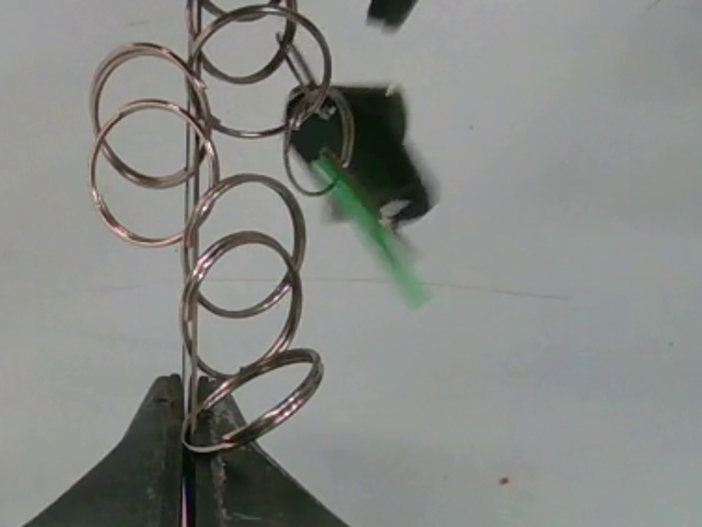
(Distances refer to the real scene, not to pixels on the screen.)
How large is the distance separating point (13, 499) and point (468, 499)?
0.206 m

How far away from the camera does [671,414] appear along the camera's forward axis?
0.919 feet

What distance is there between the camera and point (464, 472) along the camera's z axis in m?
0.290

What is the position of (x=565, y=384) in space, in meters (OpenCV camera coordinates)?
(0.073, 0.043, 0.296)

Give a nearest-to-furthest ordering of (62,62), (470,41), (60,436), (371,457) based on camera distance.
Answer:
(371,457), (60,436), (470,41), (62,62)

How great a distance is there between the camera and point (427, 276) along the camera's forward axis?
338 millimetres

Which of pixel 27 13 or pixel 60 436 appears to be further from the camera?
pixel 27 13

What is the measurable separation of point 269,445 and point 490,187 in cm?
14.1

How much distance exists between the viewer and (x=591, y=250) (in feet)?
1.052

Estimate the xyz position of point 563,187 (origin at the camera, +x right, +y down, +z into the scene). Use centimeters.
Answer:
(8.2, -3.0, 33.9)

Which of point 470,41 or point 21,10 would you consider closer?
point 470,41

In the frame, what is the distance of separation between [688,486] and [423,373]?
0.308ft

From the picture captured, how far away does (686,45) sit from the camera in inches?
14.03

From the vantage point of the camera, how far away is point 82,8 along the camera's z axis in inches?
21.81

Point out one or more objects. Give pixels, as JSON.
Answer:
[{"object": "green tag", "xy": [367, 211]}, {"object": "chain", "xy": [187, 220]}]

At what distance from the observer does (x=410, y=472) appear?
0.296m

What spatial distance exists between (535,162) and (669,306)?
83 millimetres

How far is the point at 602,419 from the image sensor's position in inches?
11.24
